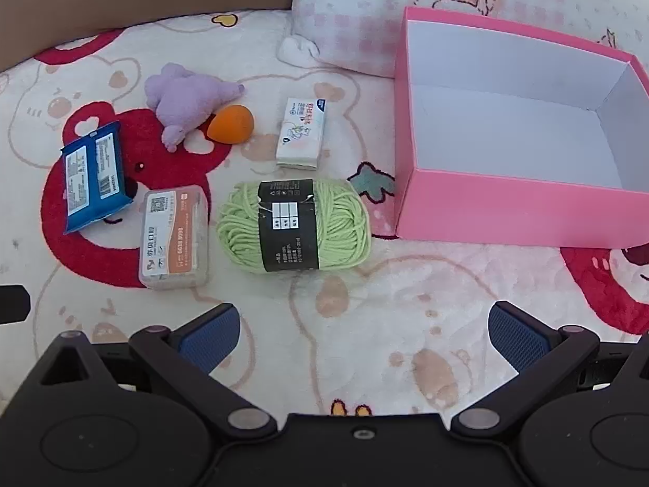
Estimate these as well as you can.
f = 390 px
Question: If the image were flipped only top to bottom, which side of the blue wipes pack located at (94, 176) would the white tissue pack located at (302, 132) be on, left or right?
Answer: Right.

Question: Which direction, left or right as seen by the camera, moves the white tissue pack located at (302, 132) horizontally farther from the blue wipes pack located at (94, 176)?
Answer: Right.

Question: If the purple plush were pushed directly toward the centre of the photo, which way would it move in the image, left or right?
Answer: Right.

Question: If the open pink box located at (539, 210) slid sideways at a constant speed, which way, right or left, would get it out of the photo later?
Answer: Left.

